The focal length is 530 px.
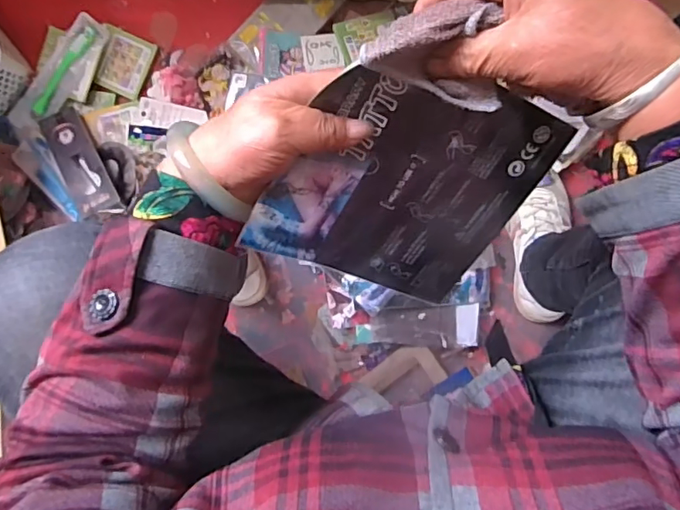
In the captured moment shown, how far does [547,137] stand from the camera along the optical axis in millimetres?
338

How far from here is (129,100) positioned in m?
0.829

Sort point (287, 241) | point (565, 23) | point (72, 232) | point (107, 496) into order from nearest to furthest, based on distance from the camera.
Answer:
point (565, 23), point (107, 496), point (287, 241), point (72, 232)

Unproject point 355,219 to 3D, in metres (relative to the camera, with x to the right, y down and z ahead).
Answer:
(0.011, -0.024, 0.359)

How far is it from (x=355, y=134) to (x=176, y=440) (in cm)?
21.6

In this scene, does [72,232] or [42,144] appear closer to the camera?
[72,232]

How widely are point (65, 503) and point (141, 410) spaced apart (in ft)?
0.187

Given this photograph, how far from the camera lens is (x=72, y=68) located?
804 millimetres

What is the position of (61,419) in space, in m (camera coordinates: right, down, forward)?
(-0.157, 0.093, 0.299)

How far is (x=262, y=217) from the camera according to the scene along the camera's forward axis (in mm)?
334

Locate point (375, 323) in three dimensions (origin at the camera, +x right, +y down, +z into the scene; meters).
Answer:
(0.051, 0.099, 0.771)

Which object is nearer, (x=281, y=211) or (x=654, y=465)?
(x=654, y=465)

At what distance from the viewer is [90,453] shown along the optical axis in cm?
29.2

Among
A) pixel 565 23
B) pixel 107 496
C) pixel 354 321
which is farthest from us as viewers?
pixel 354 321

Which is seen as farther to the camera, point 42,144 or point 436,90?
point 42,144

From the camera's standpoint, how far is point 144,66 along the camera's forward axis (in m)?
0.813

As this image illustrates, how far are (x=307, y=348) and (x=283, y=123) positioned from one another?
1.900 ft

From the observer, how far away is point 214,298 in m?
0.330

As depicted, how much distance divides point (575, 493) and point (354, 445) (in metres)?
0.116

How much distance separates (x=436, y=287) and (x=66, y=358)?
25.3cm

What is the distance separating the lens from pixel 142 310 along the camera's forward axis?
1.005 ft

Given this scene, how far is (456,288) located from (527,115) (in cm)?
45.5

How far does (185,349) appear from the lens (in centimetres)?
31.9
